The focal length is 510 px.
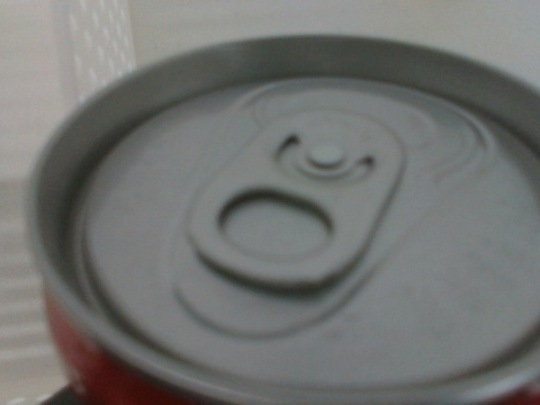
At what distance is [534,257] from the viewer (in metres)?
0.160

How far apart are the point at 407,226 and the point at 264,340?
62 millimetres

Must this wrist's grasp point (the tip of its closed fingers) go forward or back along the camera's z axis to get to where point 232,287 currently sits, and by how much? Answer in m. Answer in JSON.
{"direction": "forward", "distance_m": 0.022}

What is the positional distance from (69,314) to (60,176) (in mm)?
44

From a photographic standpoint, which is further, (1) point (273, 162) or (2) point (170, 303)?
(1) point (273, 162)

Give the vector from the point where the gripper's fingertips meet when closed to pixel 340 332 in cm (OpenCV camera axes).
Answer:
(0.8, 0.1, 0.6)

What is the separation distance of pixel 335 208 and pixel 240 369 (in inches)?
2.56

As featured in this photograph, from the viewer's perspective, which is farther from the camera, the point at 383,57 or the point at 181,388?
the point at 383,57

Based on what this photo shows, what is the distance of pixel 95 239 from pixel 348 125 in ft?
0.313

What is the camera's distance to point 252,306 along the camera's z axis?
136 mm

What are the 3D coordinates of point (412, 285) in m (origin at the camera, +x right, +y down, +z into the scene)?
(0.040, 0.023, 0.143)

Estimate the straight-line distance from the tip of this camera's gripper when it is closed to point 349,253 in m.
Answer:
0.035

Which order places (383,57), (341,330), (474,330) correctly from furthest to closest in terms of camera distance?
1. (383,57)
2. (341,330)
3. (474,330)

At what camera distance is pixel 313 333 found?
125 mm

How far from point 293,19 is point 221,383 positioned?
270mm

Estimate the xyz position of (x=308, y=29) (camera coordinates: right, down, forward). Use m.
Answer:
(0.024, -0.108, 0.319)

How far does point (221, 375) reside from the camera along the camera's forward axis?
109 millimetres

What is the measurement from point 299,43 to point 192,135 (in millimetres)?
80

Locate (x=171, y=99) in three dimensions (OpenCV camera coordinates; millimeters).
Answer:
(-36, -38, 190)

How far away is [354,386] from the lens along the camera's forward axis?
11.0 cm

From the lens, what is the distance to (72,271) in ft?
0.479

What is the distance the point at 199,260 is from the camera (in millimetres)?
147

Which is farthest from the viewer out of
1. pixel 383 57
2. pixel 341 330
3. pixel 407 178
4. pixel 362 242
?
pixel 383 57

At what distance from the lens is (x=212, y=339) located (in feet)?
0.409

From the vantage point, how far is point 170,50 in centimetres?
31.9

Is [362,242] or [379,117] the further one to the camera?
[379,117]

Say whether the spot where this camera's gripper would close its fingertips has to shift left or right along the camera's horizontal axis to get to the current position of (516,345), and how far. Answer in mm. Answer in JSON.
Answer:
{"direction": "right", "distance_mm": 60}
